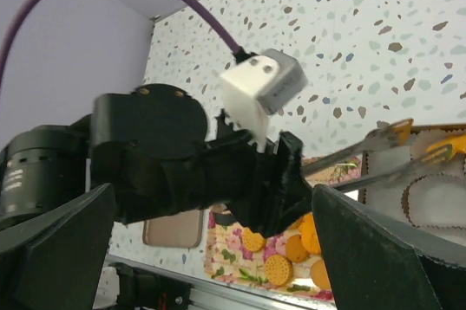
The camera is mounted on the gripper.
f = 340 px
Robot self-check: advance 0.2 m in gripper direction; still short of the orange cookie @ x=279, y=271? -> Nope
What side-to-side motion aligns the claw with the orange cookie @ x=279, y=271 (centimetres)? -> Right 10.2 cm
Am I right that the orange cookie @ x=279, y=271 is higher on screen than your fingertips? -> Nope
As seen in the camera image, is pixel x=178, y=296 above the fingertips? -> Nope
